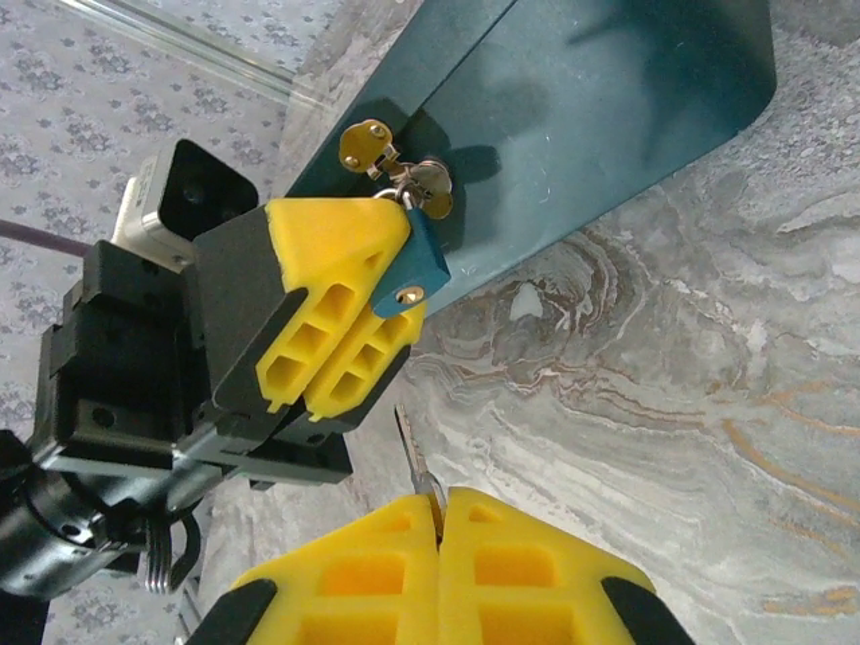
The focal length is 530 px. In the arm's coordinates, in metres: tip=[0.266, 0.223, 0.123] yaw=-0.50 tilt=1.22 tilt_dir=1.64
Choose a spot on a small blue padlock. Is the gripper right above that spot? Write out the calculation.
Small blue padlock: at (417, 274)
Spot straight below the gripper: (750, 538)
Error right in the image ≈ -0.024 m
Error up in the image ≈ 0.067 m
Image right, in the arm's axes = (cos(yaw), sin(yaw)) = (cos(-0.50), sin(-0.50)) = (0.878, -0.479)
Image up, in the arm's axes = (-sin(yaw), cos(yaw)) = (0.479, 0.878)
Move = error right × image right + error up × image up = -0.024 × (0.878, -0.479) + 0.067 × (0.479, 0.878) = (0.011, 0.070) m
Target = tip + move = (0.266, 0.223) + (0.011, 0.070) = (0.277, 0.293) m
Distance to move = √(0.011² + 0.070²) = 0.071 m
Lined up (within 0.02 m)? 0.071 ≥ 0.02, so no
